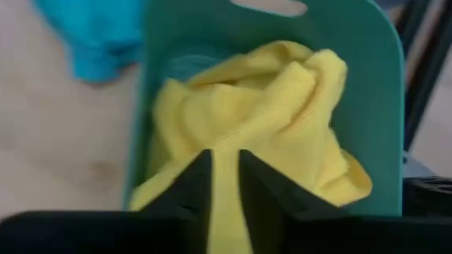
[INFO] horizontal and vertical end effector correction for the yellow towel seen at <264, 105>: 1.0 inches right; 0.3 inches up
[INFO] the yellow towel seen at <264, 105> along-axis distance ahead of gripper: 2.0 inches
